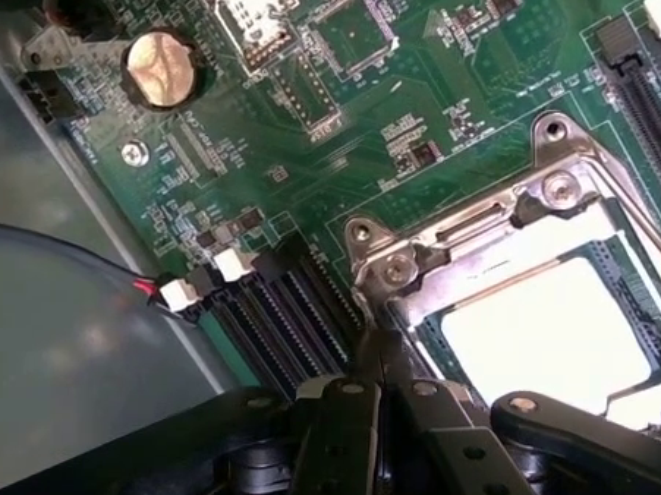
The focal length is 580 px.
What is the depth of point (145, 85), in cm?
15.8
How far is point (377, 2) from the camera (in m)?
0.14
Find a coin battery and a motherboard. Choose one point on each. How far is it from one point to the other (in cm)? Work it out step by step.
Coin battery: pixel (161, 68), depth ≈ 15.5 cm
Motherboard: pixel (345, 85), depth ≈ 15.0 cm
Offset across the image ≈ 5.0 cm
Depth offset = 15.5 - 15.0 = 0.5 cm
Straight-line distance = sqrt(offset across the image^2 + depth offset^2) = sqrt(5.0^2 + 0.5^2) = 5.0 cm
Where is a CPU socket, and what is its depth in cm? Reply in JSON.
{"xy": [551, 276], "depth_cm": 14.3}
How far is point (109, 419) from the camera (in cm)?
14.3
